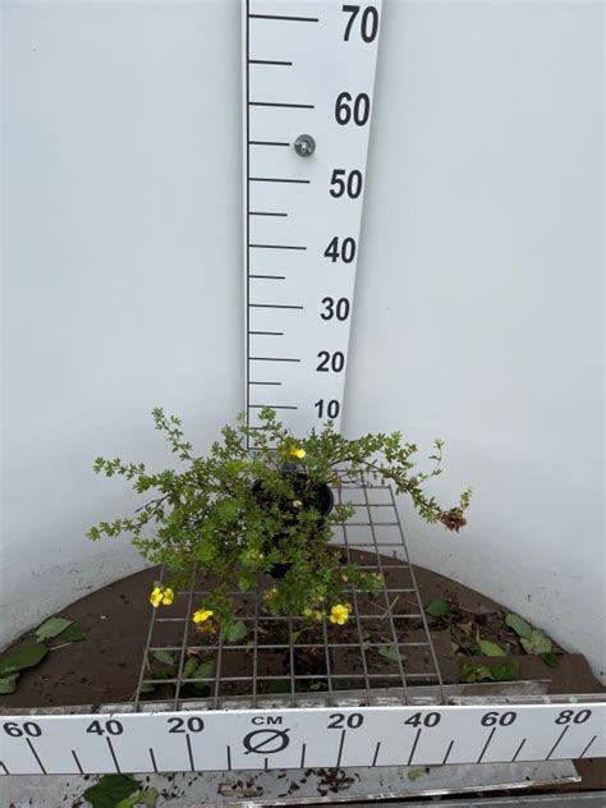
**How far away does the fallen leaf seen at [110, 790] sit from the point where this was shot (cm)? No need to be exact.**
113 cm

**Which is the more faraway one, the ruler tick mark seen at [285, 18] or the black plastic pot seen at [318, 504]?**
the black plastic pot

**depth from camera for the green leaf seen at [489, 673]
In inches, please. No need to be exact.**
51 in

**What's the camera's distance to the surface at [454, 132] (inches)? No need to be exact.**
41 in

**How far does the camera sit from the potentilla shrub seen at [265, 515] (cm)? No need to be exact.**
109 cm

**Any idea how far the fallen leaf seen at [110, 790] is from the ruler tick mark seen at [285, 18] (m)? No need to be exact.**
0.97 m

